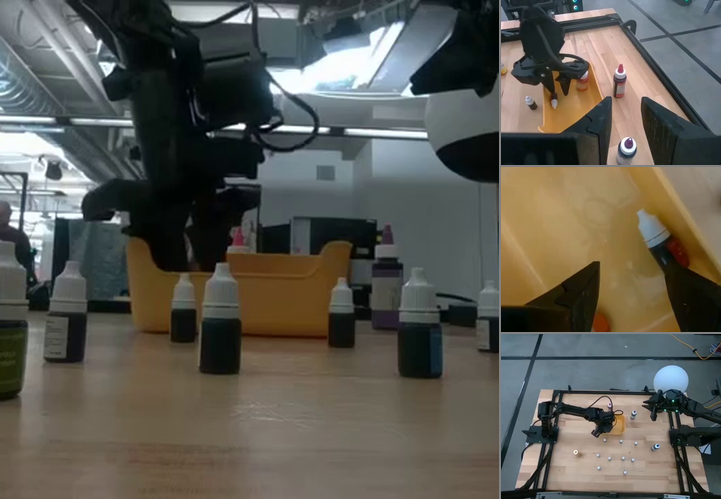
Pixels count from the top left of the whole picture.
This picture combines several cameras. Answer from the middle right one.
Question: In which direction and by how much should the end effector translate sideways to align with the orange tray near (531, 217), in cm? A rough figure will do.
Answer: The arm's lateral step to align the jaws with the orange tray near (531, 217) is 8 centimetres to the left.

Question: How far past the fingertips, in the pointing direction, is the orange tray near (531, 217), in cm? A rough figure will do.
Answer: The forward offset of the orange tray near (531, 217) from the gripper's fingertips along the tool axis is 5 centimetres.

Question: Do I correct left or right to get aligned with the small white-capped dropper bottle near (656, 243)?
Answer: The side of the gripper that the small white-capped dropper bottle near (656, 243) is on is the right.

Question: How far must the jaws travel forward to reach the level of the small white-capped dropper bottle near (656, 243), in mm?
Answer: For the fingertips to be even with the small white-capped dropper bottle near (656, 243), the arm must advance 15 millimetres.

